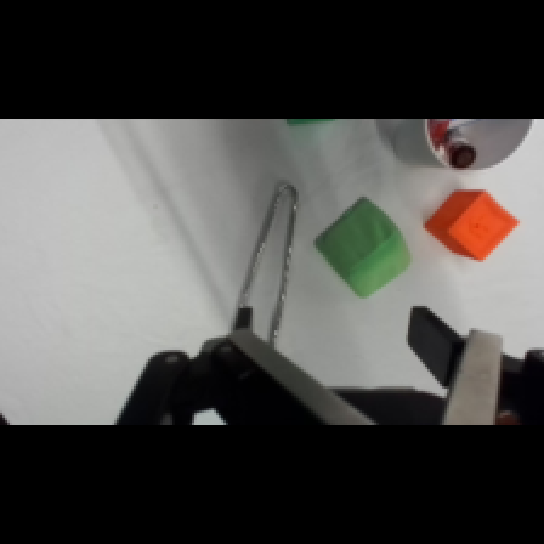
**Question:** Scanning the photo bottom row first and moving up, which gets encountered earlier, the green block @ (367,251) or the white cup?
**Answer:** The green block.

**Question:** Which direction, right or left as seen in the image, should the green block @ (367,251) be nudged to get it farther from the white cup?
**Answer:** Left.

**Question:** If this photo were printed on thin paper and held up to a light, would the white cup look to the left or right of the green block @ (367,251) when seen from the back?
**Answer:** Left.

